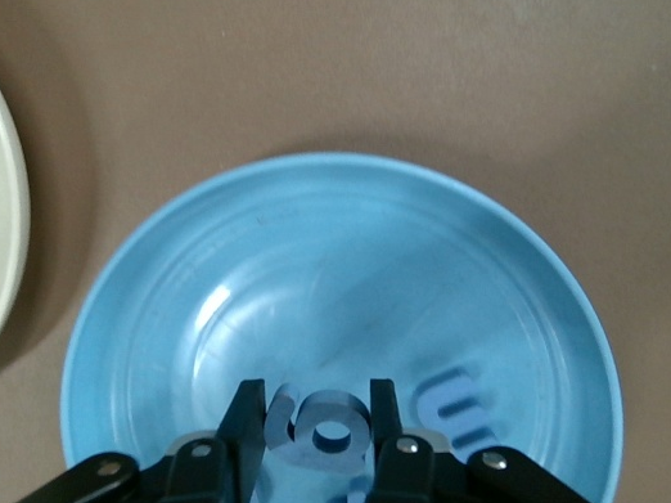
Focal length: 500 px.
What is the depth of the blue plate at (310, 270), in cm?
17.3
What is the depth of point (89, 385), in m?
0.19
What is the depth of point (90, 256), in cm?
20.0
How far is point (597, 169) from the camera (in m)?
0.18
